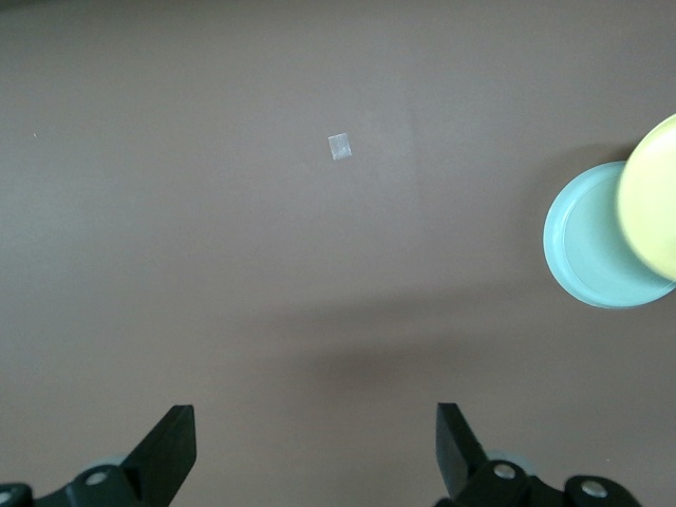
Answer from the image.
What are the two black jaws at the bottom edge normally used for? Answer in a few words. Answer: gripping objects
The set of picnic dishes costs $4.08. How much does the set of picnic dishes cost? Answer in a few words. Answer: $4.08
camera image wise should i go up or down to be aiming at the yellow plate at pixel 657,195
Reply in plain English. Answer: From the wrist cam's viewpoint, getting the tool on the yellow plate at pixel 657,195 means going up.
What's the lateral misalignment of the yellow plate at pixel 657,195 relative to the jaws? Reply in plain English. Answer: The TCP must translate sideways to align with the yellow plate at pixel 657,195, by 31.4 centimeters to the right.
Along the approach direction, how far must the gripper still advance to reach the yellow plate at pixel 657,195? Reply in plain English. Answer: Projected onto the approach axis, the distance from the fingertips to the yellow plate at pixel 657,195 comes to 23.7 centimeters.
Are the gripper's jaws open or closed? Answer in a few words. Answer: they are open
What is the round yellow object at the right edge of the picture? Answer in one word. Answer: plate
